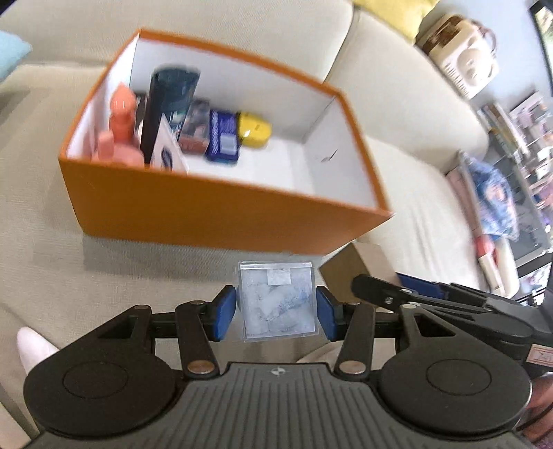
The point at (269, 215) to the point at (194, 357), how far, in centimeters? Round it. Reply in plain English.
Going straight from the point at (269, 215) to the point at (194, 357) covers 15 cm.
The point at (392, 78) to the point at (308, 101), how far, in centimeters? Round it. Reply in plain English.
Going straight from the point at (392, 78) to the point at (308, 101) covers 34 cm.
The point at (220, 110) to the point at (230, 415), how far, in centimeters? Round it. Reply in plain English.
Going straight from the point at (220, 110) to the point at (230, 415) covers 35 cm.
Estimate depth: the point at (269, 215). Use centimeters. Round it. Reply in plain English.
Measured from the camera, the point at (269, 215) is 21 cm away.
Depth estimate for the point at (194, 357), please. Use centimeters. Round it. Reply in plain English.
From the lens, the point at (194, 357) is about 6 cm away.
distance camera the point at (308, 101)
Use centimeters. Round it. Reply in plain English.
The point at (308, 101) lies at roughly 32 cm from the camera.
